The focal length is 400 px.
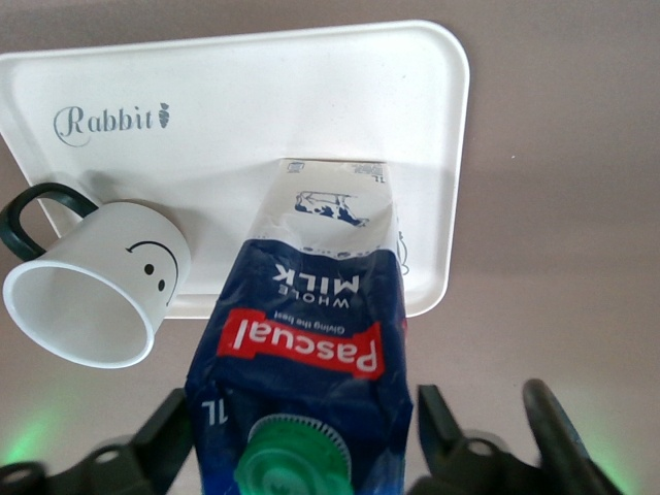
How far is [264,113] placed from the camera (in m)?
0.258

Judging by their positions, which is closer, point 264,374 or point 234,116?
point 264,374

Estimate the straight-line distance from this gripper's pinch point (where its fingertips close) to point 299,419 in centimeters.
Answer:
4.6

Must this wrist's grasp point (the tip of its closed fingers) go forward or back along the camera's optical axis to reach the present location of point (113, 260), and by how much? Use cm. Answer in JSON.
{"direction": "forward", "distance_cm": 8.3}

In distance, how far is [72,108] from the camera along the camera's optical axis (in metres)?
0.265

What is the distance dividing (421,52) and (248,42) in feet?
0.335

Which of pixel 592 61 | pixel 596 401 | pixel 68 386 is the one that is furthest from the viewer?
pixel 68 386

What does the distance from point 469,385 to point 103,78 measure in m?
0.408

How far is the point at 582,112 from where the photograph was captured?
0.817 ft

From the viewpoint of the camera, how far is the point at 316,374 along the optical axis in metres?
0.127

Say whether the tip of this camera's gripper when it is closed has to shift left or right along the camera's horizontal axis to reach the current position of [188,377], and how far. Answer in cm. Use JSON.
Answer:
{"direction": "left", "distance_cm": 3.7}

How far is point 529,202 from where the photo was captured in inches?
11.25

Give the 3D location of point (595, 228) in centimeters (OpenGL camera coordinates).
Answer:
(19.6, 1.5, -29.4)

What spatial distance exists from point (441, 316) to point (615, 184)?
0.539 ft

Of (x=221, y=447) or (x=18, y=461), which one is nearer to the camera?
(x=221, y=447)

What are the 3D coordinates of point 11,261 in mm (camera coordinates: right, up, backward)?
(-285, -11, -351)

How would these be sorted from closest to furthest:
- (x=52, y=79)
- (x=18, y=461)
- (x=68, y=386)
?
1. (x=52, y=79)
2. (x=68, y=386)
3. (x=18, y=461)

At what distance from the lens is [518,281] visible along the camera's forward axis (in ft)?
1.070

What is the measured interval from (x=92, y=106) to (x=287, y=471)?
0.865ft

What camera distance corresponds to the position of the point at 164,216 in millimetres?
308

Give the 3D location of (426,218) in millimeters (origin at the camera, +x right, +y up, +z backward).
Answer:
(69, 23, -293)

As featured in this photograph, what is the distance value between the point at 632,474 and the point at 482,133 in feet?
1.602

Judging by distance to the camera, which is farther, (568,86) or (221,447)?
(568,86)

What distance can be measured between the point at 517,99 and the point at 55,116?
30.4 cm

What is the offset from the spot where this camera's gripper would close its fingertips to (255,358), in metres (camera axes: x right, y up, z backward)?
(-0.014, 0.024, 0.034)

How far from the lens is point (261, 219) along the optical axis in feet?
0.644

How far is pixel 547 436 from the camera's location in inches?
4.06
